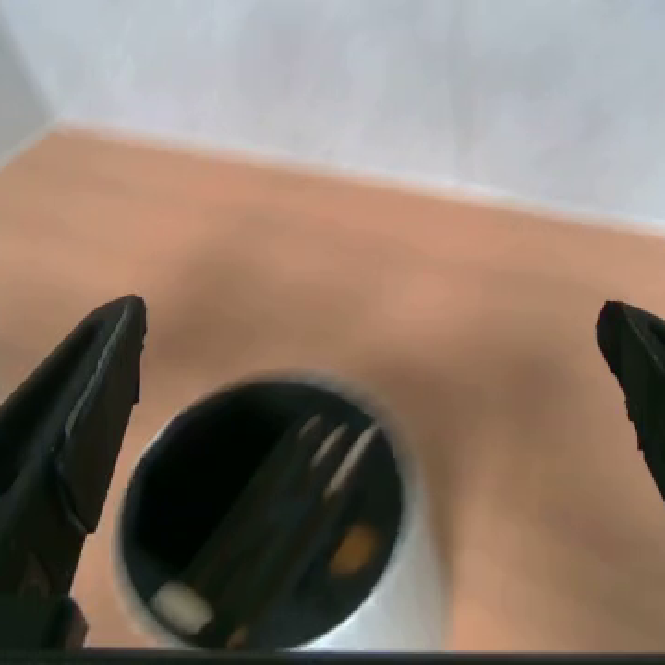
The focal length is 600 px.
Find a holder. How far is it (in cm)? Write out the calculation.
Position in the image: (296, 553)
Edges: (122, 513), (427, 513)
Apparent size = 427 - 122 = 305 px
True size: about 14.7 cm
Distance = focal length * true size / apparent size = 600 * 14.7 / 305 = 28.9 cm
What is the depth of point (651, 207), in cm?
56.8
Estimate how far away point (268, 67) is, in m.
0.711
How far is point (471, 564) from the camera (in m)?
0.443
